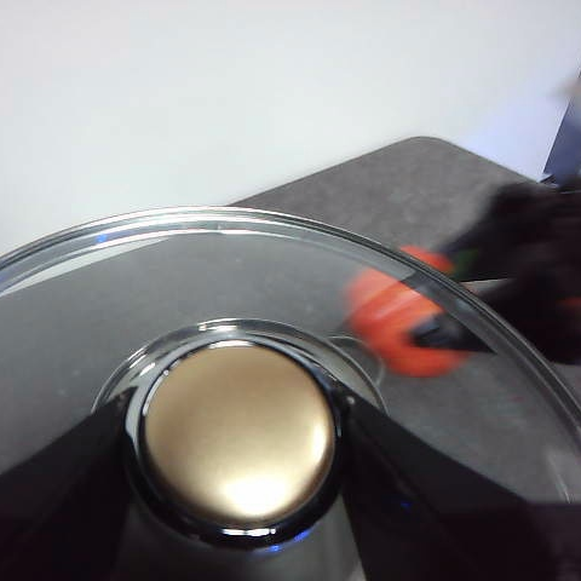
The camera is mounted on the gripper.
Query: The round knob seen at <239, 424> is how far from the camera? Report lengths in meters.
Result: Around 0.103m.
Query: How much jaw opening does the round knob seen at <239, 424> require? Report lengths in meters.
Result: Around 0.035m.
